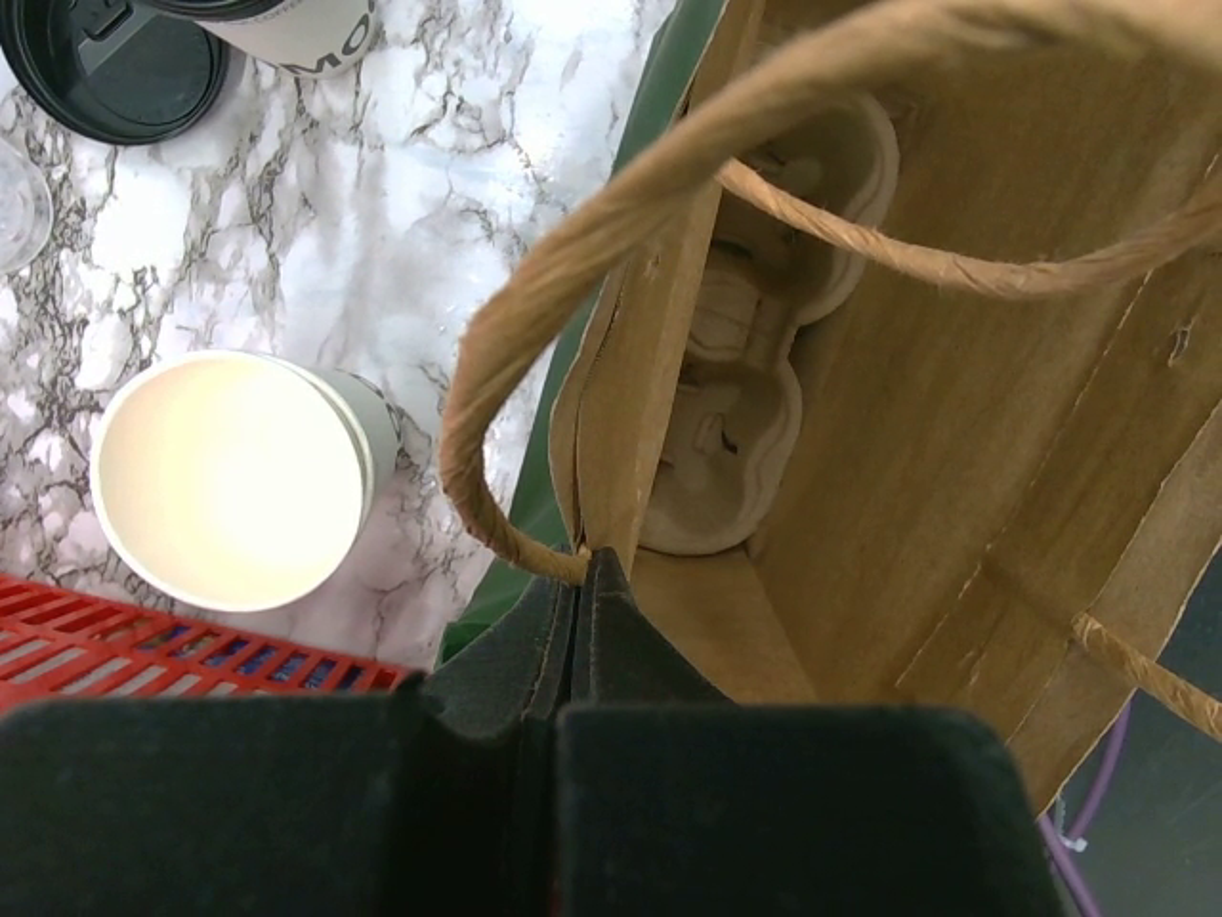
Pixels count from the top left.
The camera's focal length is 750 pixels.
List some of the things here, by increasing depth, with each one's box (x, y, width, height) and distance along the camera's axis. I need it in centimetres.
white paper cup: [90, 352, 309, 259]; 25.8 cm
red plastic basket: [0, 575, 407, 138]; 31.0 cm
black plastic lid: [0, 0, 229, 145]; 33.2 cm

